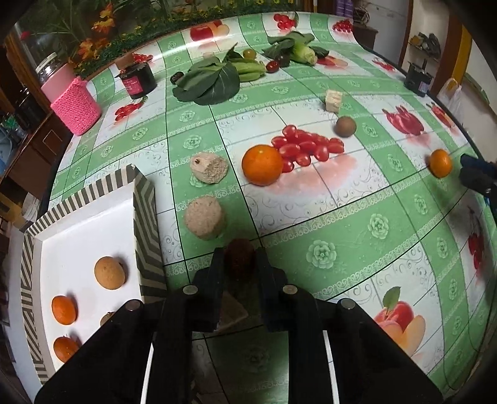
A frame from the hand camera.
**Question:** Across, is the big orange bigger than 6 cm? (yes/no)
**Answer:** No

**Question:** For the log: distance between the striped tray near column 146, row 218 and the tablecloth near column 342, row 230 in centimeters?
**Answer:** 14.7 cm

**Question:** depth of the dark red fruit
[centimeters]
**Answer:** 11.6 cm

